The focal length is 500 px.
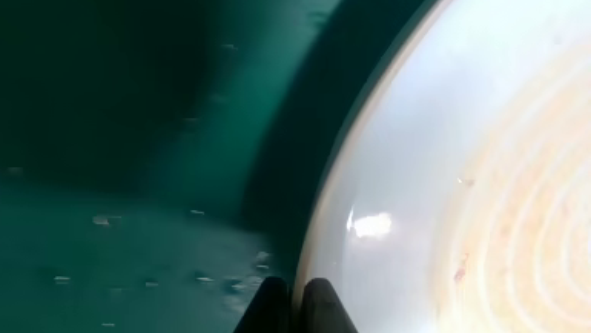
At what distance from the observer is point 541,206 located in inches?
4.29

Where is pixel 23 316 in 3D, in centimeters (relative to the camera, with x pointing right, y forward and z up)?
(-6.0, 11.3, -3.3)

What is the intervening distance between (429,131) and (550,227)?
39 mm

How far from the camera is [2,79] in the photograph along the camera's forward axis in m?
0.089

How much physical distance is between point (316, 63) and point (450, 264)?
0.175 ft

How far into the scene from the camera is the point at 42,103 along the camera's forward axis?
0.304 ft

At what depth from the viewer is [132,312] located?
11.8 cm

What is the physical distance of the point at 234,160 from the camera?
0.105 m

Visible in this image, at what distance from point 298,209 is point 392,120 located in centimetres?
3.0

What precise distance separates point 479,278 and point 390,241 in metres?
0.025

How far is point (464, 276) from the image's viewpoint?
0.114m

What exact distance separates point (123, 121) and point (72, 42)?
17 millimetres

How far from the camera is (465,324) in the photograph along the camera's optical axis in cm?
12.0

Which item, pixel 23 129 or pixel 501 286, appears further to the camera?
pixel 501 286

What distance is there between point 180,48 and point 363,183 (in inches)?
1.74

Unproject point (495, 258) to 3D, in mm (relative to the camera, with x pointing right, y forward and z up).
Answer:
(45, 113, -20)

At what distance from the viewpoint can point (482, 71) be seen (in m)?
0.094

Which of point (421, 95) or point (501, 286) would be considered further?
point (501, 286)

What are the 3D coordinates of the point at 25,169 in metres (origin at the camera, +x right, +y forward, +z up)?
(-0.053, 0.098, 0.000)

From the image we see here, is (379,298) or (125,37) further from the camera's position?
(379,298)

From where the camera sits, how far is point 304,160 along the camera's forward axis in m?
0.107
